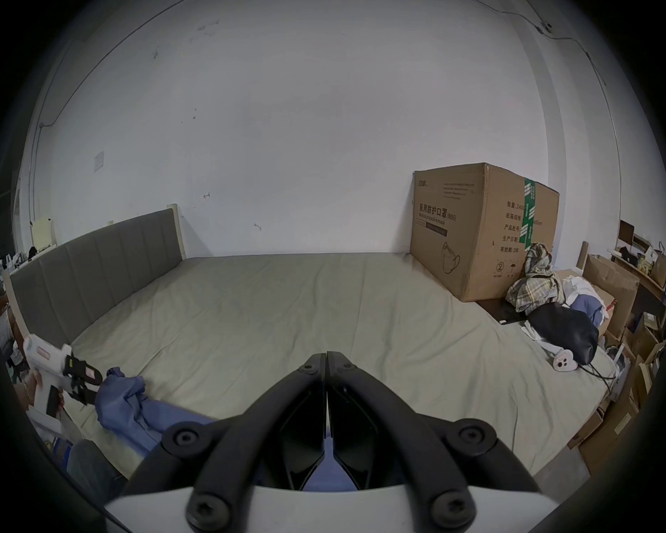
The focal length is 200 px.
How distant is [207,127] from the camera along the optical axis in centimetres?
88.2

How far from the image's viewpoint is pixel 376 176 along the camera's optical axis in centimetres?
104.4

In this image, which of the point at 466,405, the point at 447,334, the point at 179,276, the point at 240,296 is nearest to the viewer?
the point at 466,405

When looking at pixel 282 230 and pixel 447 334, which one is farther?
pixel 282 230

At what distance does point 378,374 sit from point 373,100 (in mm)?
1267

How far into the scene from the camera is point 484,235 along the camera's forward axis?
550 mm

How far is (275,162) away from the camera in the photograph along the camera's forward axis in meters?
1.002

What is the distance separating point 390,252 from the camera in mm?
1200

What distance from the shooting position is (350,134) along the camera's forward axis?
955 mm

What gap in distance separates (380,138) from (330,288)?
867mm

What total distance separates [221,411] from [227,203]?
1109mm

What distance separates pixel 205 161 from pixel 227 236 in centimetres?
50.2

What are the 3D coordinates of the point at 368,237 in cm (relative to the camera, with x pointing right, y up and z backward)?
(20.7, 16.8, -117.0)

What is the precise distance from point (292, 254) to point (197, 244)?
2.209 feet

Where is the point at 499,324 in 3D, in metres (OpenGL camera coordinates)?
(0.536, -0.187, -0.489)

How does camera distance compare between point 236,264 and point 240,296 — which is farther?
point 236,264

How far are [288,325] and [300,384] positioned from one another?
0.497 m

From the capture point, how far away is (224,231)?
3.705ft

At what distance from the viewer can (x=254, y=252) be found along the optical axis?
118.5 cm

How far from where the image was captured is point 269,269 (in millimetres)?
945

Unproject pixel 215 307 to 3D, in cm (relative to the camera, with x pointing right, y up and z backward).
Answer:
(-40.3, -14.1, -61.1)

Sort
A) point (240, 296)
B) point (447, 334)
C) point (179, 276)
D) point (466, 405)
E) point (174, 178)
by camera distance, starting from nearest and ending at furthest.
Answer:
1. point (466, 405)
2. point (447, 334)
3. point (240, 296)
4. point (179, 276)
5. point (174, 178)

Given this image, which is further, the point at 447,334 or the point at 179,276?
the point at 179,276
